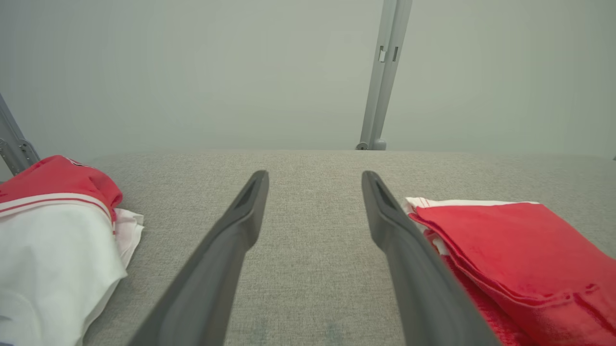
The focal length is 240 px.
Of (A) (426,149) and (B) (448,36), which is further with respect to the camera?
(A) (426,149)

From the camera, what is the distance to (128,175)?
29.9 cm

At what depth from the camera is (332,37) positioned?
551 mm

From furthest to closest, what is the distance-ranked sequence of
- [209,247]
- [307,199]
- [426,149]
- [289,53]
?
[426,149] > [289,53] > [307,199] > [209,247]

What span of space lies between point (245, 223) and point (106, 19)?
0.69 m

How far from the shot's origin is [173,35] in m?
0.53

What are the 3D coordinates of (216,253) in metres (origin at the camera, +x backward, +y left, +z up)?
(-0.065, 0.026, -0.025)

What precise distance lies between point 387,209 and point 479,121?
31.61 inches

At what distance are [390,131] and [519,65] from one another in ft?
1.24

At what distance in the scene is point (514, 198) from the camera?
0.28m

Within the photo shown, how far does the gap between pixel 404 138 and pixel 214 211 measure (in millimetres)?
634

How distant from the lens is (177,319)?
5.1 cm

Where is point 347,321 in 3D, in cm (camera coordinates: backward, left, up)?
(-16.0, -2.7, -10.9)

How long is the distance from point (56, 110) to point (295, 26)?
0.67m

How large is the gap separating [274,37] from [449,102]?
0.51 meters

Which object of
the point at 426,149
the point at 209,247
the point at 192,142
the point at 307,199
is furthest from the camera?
the point at 426,149

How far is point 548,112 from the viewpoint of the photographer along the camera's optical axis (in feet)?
2.27

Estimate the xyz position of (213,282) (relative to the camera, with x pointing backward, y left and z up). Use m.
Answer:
(-0.060, 0.025, -0.031)

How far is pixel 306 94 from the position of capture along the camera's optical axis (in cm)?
61.7

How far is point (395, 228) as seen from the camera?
7.6cm

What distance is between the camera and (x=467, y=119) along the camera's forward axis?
2.284 feet

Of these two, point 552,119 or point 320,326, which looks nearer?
point 320,326

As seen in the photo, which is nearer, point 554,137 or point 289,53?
point 289,53
